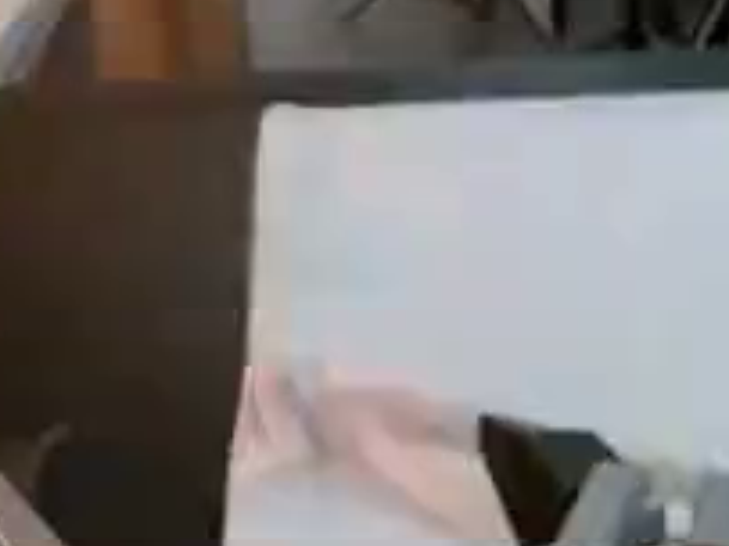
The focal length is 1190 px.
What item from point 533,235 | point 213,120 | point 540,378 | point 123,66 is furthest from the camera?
point 123,66

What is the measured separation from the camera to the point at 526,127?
0.509m

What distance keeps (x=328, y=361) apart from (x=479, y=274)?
0.069 meters

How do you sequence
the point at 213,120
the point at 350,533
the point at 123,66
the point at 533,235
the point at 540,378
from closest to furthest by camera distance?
the point at 350,533, the point at 540,378, the point at 533,235, the point at 213,120, the point at 123,66

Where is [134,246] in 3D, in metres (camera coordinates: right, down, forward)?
(-0.084, -0.010, 0.427)

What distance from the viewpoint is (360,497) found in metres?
0.296

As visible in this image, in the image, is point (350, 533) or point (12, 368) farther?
point (12, 368)

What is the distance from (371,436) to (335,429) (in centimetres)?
1.1

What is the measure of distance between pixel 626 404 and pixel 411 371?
6.0 centimetres

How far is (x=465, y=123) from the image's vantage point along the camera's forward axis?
20.33 inches

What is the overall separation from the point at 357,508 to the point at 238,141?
0.250m

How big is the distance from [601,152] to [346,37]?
115.97 inches

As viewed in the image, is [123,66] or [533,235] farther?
[123,66]

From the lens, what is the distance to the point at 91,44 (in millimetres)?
1134

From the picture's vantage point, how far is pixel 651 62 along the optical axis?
1.856ft

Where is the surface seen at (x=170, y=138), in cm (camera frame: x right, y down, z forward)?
(-8.6, -6.0, 51.6)

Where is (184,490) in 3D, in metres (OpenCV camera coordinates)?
(-0.047, 0.056, 0.308)

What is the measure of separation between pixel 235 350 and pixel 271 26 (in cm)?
322.7

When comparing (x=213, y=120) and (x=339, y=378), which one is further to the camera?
(x=213, y=120)

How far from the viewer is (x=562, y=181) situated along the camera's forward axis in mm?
462

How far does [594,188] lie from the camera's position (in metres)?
0.455

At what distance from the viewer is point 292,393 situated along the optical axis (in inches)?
13.55

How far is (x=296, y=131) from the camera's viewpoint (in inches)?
20.27
